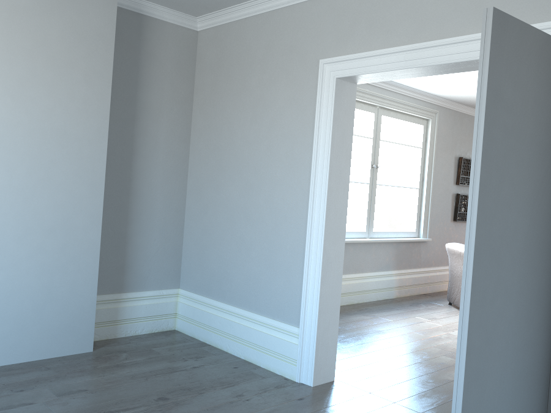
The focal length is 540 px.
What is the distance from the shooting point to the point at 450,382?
3.95 m

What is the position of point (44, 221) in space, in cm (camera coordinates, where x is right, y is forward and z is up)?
(-158, 372, -10)

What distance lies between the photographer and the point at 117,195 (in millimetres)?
4379

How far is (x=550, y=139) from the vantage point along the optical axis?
244cm

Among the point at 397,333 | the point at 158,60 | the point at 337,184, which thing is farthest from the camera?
the point at 397,333

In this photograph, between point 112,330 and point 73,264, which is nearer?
point 73,264

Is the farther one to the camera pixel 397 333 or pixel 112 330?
pixel 397 333

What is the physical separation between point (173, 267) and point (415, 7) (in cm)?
291

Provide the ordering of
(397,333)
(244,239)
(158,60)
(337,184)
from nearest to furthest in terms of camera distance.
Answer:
(337,184) < (244,239) < (158,60) < (397,333)

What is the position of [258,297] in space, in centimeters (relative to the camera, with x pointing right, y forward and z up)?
(-13, 409, -68)

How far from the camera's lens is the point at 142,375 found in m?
3.63

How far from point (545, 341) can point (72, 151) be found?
124 inches

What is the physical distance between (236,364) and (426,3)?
108 inches

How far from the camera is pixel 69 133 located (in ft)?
12.4

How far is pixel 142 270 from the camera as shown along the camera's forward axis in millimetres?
4583

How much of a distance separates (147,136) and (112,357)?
1.78 m

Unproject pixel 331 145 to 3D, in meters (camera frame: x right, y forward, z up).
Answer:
(0.37, 3.61, 0.41)

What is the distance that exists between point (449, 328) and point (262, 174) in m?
2.86

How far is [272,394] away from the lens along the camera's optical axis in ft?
11.4

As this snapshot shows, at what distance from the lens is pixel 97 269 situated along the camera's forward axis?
13.2 feet

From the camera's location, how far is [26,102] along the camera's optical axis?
3577 mm

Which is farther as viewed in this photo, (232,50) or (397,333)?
(397,333)

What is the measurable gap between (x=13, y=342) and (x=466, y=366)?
2.93 metres
